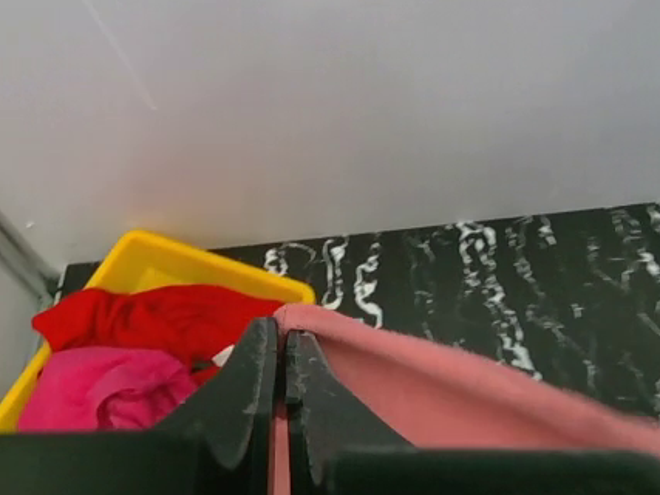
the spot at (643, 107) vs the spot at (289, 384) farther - The spot at (643, 107)
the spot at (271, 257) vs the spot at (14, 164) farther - The spot at (271, 257)
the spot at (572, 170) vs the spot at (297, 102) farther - The spot at (572, 170)
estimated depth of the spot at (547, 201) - 28 inches
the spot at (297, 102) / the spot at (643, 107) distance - 13 inches
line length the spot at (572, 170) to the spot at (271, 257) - 14 inches
